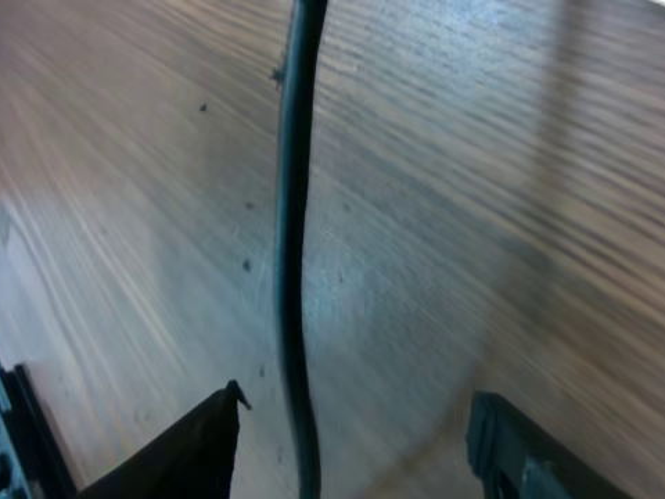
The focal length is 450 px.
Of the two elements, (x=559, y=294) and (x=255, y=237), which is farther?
(x=255, y=237)

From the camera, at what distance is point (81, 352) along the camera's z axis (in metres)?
0.323

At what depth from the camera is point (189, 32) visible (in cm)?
19.7

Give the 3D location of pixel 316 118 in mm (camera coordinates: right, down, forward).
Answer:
(-5, -44, 150)

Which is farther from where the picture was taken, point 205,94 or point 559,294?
point 205,94

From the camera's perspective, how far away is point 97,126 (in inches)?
10.67

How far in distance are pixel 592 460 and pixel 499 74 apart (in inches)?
3.71

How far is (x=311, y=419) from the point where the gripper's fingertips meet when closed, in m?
0.076

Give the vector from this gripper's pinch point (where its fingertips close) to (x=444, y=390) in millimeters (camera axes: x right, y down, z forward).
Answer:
(26, 5, 31)

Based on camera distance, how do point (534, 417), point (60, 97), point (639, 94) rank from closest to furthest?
point (639, 94), point (534, 417), point (60, 97)

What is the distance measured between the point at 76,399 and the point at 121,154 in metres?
0.197

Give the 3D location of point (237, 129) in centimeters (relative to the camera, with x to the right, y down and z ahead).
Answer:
(-3.7, -4.7, 18.0)

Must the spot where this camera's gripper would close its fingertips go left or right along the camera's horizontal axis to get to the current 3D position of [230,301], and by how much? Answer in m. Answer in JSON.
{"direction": "left", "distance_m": 0.048}

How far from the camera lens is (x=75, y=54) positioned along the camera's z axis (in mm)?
285

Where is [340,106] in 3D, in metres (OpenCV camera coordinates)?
(0.003, -0.046, 0.143)

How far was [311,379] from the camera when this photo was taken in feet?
0.535

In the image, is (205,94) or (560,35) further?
(205,94)

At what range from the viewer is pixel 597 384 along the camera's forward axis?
0.098 metres

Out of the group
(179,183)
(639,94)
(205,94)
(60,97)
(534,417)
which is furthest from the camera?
(60,97)

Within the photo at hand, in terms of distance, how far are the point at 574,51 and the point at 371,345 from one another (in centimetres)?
9.7

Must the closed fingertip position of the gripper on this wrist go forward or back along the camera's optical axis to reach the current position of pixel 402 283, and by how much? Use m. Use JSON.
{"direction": "forward", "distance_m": 0.037}

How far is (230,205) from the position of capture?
18.7 cm

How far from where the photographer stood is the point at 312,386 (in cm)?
16.3

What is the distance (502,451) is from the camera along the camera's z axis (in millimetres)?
77

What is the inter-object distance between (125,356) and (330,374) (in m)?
0.169

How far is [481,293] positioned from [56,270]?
334 millimetres

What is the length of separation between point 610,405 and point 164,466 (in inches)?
3.61
